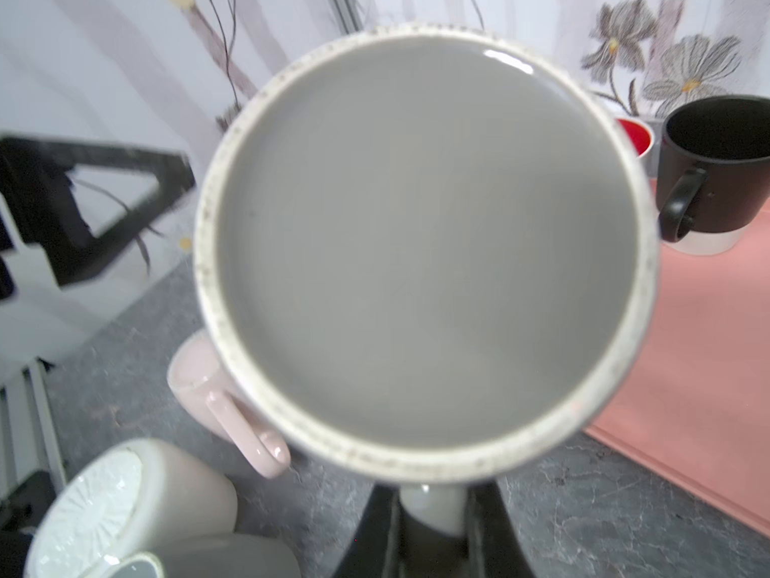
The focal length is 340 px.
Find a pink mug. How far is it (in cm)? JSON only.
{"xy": [205, 390], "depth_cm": 24.8}
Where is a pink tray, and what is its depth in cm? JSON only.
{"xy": [759, 402], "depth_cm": 23.2}
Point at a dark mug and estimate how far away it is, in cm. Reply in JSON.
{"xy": [732, 138], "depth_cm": 28.7}
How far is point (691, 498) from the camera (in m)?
0.215
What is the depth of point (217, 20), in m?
0.544
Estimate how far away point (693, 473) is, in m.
0.220
